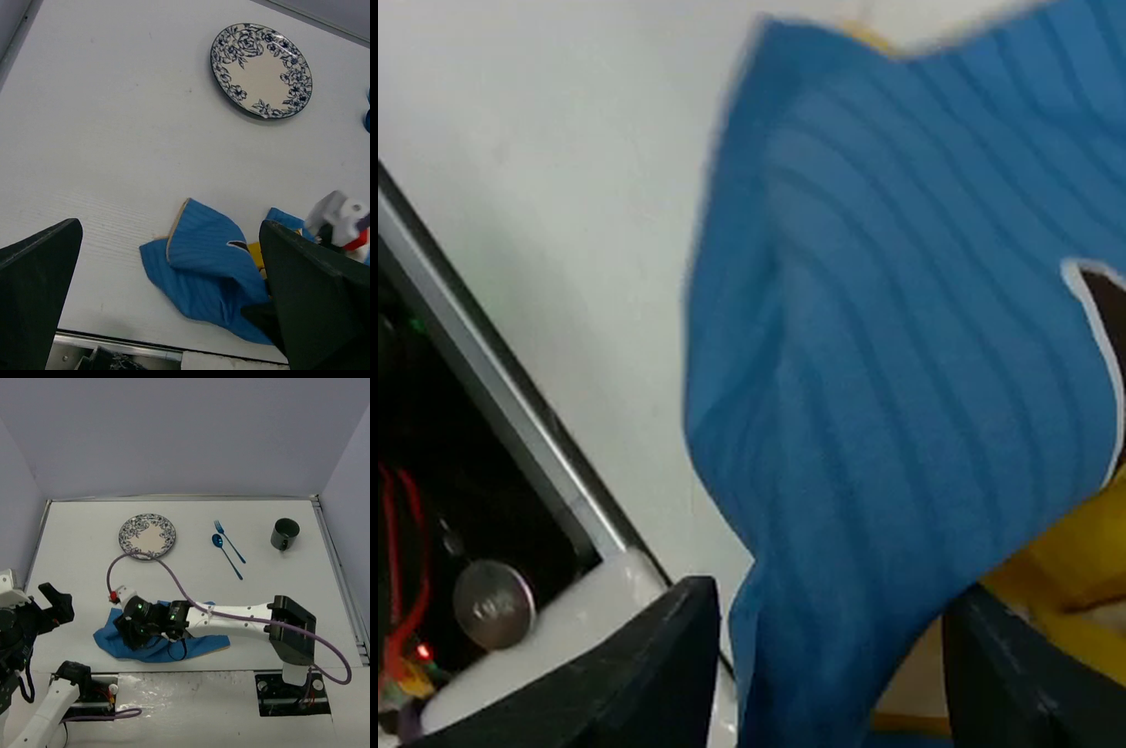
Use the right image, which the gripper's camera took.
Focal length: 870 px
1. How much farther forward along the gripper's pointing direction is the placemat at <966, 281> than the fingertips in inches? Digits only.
1.9
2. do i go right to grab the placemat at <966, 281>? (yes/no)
yes
